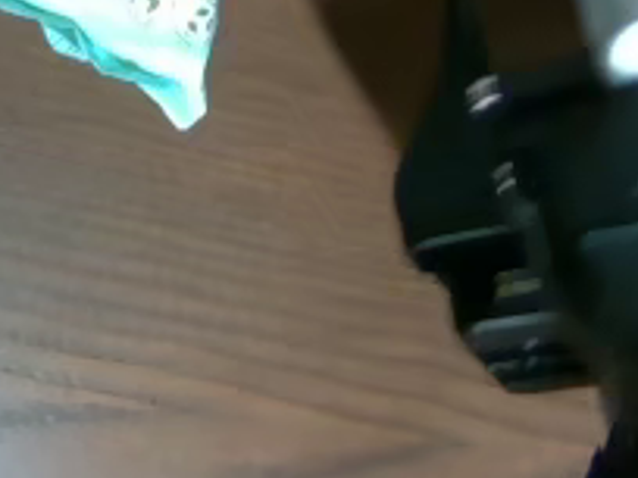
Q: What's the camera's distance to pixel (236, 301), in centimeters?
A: The depth is 32.0 cm.
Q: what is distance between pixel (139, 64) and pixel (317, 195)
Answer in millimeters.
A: Somewhere around 87 mm.
